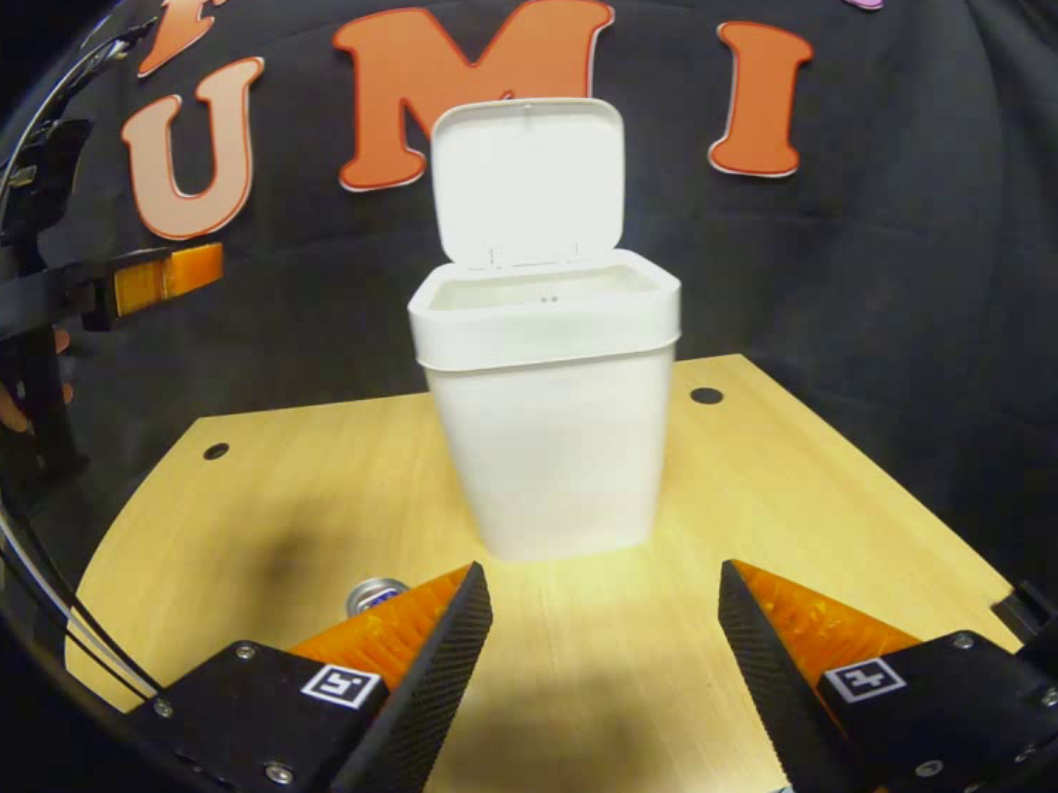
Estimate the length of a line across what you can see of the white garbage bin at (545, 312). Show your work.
True size ≈ 17.8 cm
Edges: (413, 329), (678, 329)
Apparent size = 678 − 413 = 265 px
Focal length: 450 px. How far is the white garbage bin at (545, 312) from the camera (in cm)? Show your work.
Distance from the camera = focal length × true size ÷ apparent size = 450 × 17.8 ÷ 265 = 30.2 cm
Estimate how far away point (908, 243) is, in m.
0.597
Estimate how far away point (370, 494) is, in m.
0.484
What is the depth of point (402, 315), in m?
0.611
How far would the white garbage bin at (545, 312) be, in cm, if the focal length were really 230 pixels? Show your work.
Distance from the camera = focal length × true size ÷ apparent size = 230 × 17.8 ÷ 265 = 15.4 cm
